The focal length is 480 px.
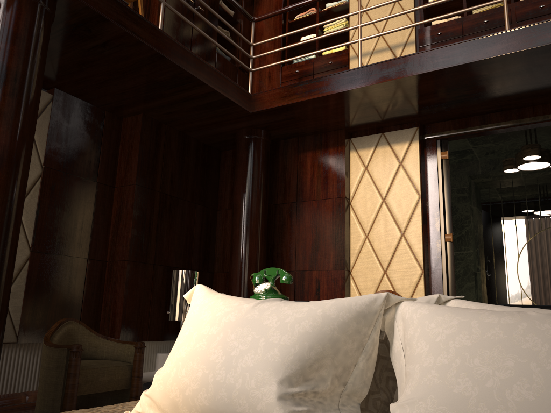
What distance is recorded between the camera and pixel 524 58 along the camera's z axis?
9.64 ft

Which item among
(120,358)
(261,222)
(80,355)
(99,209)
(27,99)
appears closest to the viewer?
(27,99)

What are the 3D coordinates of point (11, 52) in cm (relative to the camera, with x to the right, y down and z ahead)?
(-128, -75, 231)

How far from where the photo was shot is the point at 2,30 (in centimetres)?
232

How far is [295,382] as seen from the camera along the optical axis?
31.8 inches

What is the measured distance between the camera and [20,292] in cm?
319

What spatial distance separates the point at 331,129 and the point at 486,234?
233 centimetres

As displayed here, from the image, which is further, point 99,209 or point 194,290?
point 99,209

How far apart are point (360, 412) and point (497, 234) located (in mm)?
4842

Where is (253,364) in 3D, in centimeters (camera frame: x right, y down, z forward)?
(-4, 28, 83)

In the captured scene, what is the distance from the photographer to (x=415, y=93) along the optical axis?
11.3 ft

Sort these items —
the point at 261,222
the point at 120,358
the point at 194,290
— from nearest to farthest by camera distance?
the point at 194,290, the point at 120,358, the point at 261,222

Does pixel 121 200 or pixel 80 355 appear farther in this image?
pixel 121 200

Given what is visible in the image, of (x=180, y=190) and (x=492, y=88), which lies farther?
(x=180, y=190)

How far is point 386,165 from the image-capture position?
13.0ft

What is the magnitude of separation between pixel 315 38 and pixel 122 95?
61.1 inches

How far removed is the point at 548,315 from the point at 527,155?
12.2ft

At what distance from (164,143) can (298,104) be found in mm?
1249

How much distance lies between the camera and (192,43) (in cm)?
428

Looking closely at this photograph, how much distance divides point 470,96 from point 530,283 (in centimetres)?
248

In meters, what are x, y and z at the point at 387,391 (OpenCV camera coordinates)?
(0.23, 0.38, 0.97)

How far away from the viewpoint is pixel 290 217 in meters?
4.23

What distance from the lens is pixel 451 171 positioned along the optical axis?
207 inches
